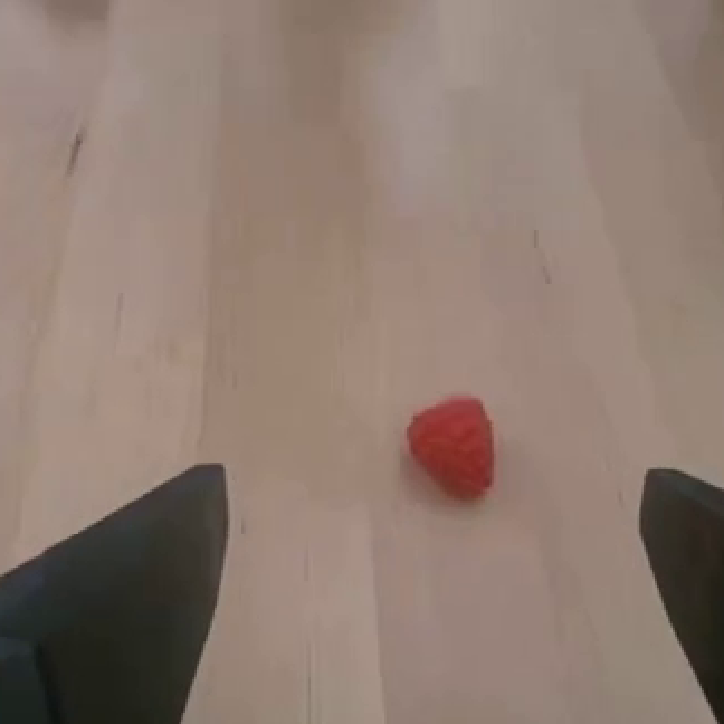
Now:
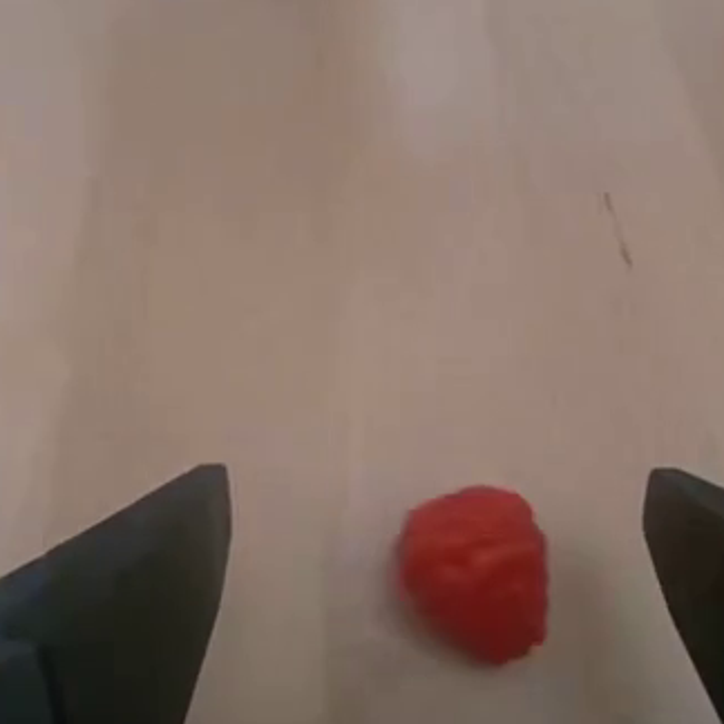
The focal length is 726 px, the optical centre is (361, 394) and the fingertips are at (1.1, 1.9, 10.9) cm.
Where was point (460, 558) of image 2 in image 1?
[444, 429]
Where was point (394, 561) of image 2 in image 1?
[406, 442]
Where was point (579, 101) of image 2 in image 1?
[518, 171]
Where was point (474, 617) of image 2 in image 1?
[453, 464]
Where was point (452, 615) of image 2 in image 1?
[441, 464]
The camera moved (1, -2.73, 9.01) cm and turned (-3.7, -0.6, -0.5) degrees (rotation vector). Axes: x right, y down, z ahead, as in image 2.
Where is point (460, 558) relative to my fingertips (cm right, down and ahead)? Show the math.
In image 1: (444, 429)
Lens distortion: small
With the camera's turn undone = (444, 429) rotated by (3.7, 0.6, 0.5) degrees = (452, 383)
Shift in y = 383 − 558 = -175 px
Pixels from centre = 383 − 394 = -11 px
Depth = (focal length × move down − pixels from centre × move ahead) / shift = (726 × (-2.73) − (-11) × 9.01) / (-175) = (-1981.98 − (-99.11)) / (-175) = -1882.87 / (-175) = 10.8 cm
Right of the camera = (x − centre x) × depth / focal length = (460 − 361) × 10.8 / 726 = 1.5 cm
Down from the camera = (y − centre y) × depth / focal length = (558 − 394) × 10.8 / 726 = 2.4 cm
From the fingertips = (right, down, depth) − fingertips = (1.5, 2.4, 10.8) − (1.1, 1.9, 10.9) = (0.4, 0.5, -0.1) cm
Between the fingers? yes
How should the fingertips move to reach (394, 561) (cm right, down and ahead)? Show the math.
In image 1: (406, 442)
Lens distortion: small
With the camera's turn undone = (406, 442) rotated by (3.7, 0.6, 0.5) degrees = (413, 395)
Shift in y = 395 − 561 = -166 px
Pixels from centre = 395 − 394 = 1 px
Depth = (focal length × move down − pixels from centre × move ahead) / shift = (726 × (-2.73) − 1 × 9.01) / (-166) = (-1981.98 − 9.01) / (-166) = -1990.99 / (-166) = 12.0 cm
Right of the camera = (x − centre x) × depth / focal length = (394 − 361) × 12.0 / 726 = 0.5 cm
Down from the camera = (y − centre y) × depth / focal length = (561 − 394) × 12.0 / 726 = 2.8 cm
From the fingertips = (right, down, depth) − fingertips = (0.5, 2.8, 12.0) − (1.1, 1.9, 10.9) = (-0.6, 0.9, 1.1) cm
Between the fingers? maybe
